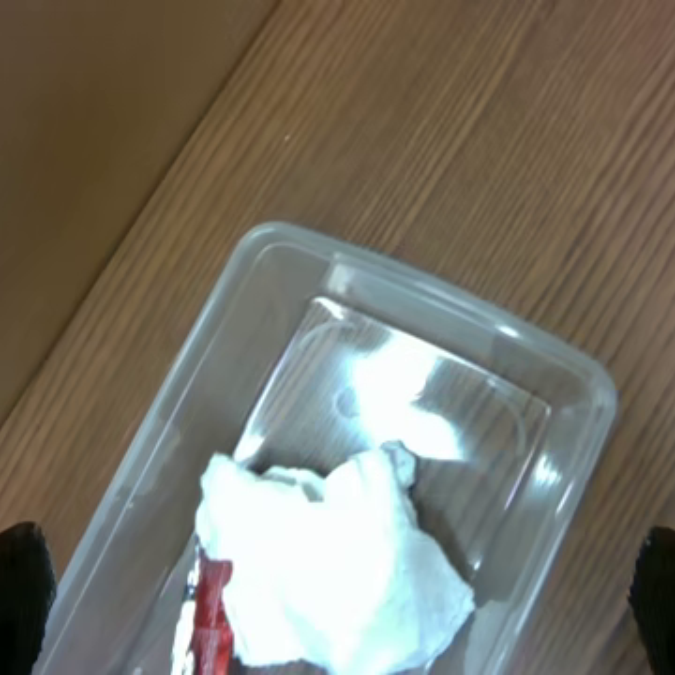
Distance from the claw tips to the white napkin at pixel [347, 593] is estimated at 23.9 cm.
